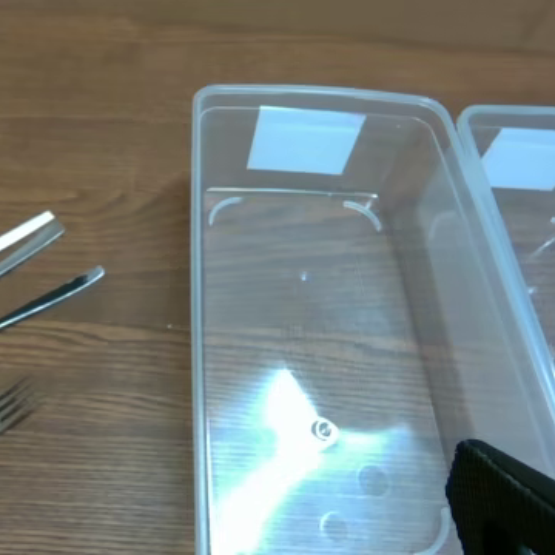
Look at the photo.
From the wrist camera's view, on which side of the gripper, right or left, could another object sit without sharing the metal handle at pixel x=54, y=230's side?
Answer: Right.
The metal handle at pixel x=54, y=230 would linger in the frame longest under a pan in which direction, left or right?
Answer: Left.
